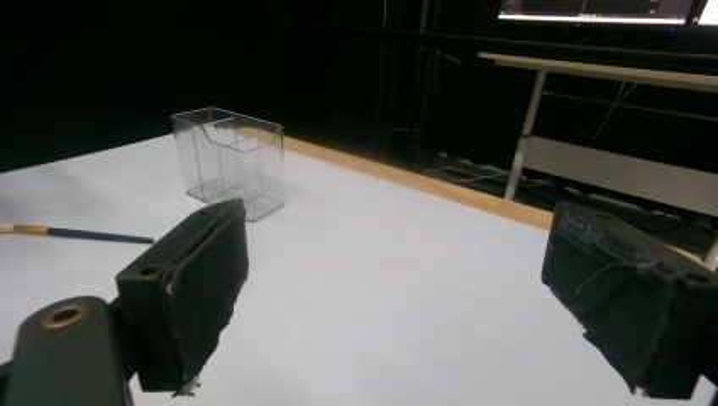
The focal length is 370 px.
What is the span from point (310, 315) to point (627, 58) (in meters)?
0.988

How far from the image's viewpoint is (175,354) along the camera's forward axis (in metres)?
0.065

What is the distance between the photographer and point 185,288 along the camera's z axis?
6.7 centimetres

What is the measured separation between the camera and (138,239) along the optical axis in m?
0.371

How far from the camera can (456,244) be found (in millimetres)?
398

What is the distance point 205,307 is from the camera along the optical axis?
7.4 centimetres

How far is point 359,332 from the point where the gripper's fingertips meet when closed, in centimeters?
19.5

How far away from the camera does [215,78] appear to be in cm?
129.7

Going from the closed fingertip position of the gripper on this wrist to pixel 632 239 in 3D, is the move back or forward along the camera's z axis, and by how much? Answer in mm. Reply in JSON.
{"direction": "back", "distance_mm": 41}

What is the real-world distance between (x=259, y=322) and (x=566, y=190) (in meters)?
2.096

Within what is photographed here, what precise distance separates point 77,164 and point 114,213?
0.182m

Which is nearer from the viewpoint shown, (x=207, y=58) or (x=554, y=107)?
(x=207, y=58)

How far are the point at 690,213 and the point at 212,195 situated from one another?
219.2cm

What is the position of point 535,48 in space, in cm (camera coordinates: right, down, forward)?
(47.4, -41.3, 97.7)

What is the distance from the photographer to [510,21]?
1.586 meters

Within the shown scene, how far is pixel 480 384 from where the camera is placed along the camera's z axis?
0.247m

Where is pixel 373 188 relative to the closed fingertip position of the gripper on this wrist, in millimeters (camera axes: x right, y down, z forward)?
(12, -26, 399)

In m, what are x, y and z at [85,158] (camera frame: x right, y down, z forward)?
(-0.410, -0.067, 0.549)

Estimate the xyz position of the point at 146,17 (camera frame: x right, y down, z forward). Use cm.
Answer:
(-60.4, -52.7, 104.0)

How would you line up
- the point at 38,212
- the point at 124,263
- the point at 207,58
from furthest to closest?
the point at 207,58
the point at 38,212
the point at 124,263

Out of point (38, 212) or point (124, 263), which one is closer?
point (124, 263)

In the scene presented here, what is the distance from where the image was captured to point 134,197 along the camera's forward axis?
17.93 inches

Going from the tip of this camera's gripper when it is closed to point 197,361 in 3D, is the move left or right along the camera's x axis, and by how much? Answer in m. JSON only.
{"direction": "left", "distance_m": 0.040}

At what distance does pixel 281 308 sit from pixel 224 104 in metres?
1.235

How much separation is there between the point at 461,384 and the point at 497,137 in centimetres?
201.8

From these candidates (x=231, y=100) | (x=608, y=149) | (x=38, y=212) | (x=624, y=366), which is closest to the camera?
(x=624, y=366)

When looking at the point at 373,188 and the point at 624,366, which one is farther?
the point at 373,188
